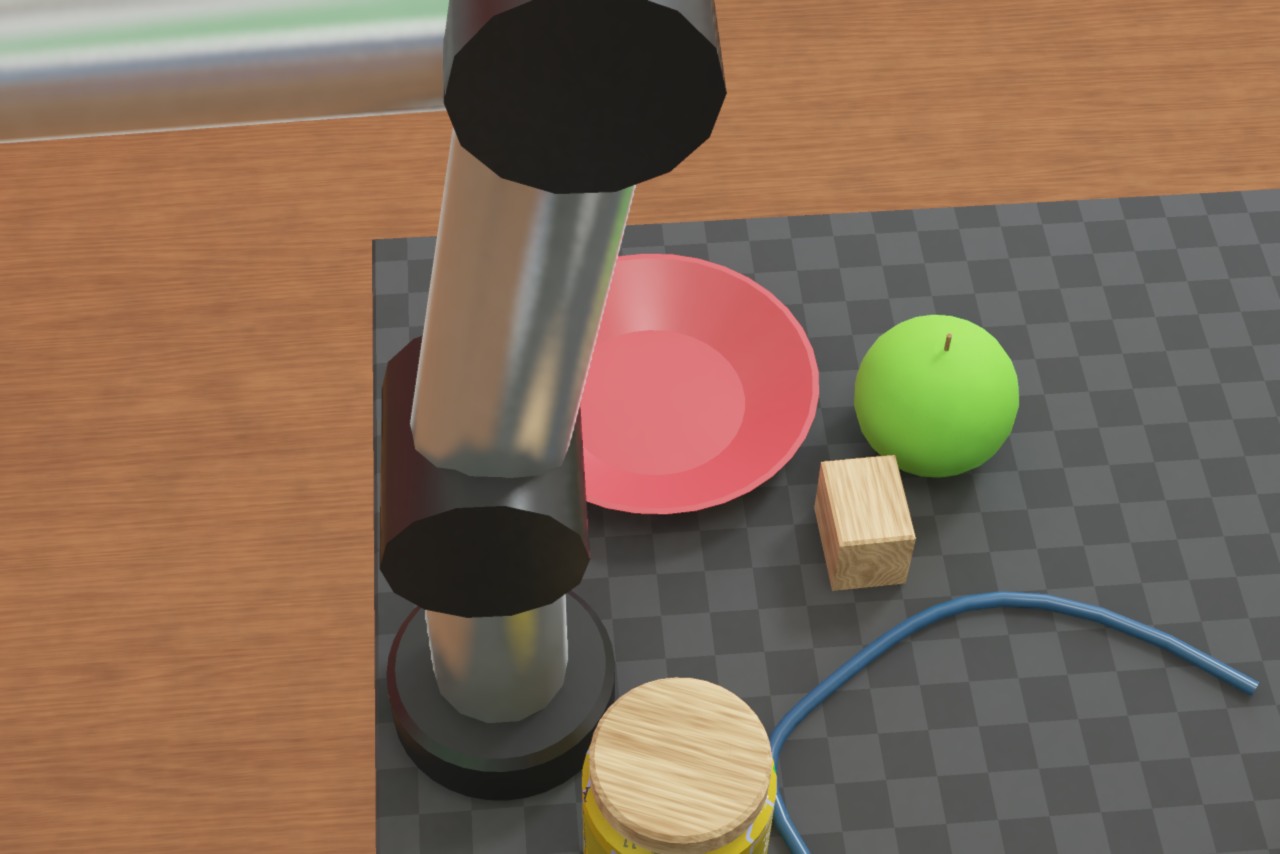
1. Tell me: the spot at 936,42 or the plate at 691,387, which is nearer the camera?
The plate at 691,387.
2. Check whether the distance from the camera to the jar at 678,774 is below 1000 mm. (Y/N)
Y.
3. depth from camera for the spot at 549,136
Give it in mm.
Roughly 524 mm.
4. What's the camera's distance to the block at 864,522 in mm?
Roughly 870 mm.
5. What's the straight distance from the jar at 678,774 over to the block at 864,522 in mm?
Roughly 194 mm.
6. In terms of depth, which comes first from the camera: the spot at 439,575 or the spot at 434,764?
The spot at 439,575.
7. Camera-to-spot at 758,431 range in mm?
Roughly 938 mm.
